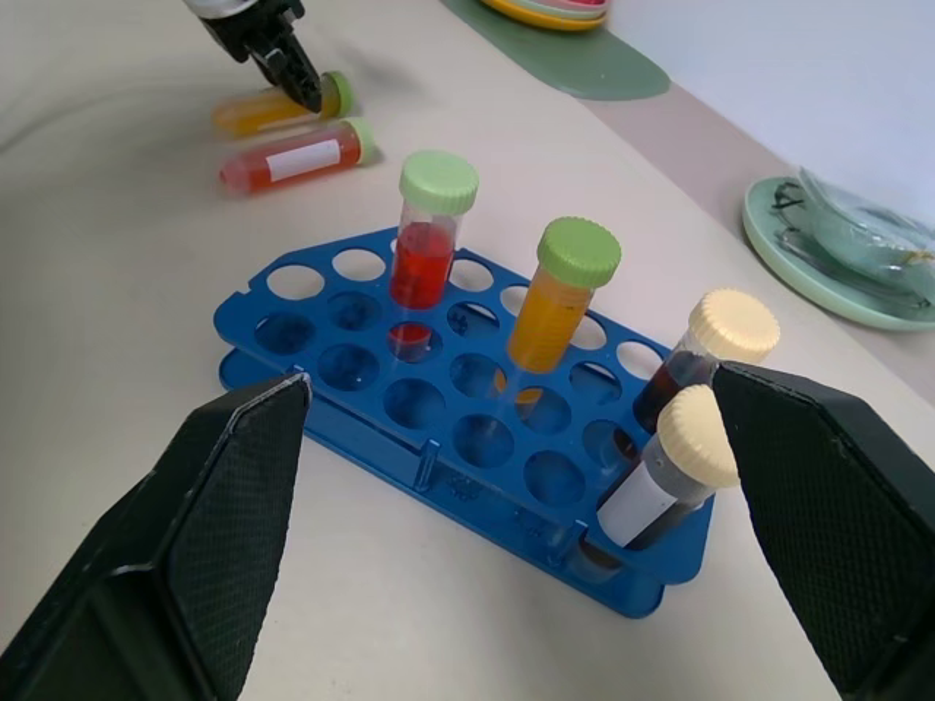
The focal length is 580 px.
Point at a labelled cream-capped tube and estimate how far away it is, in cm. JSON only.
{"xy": [342, 145], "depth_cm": 41.6}
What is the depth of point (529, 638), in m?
0.245
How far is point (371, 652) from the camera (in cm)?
22.9
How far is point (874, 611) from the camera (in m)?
0.063
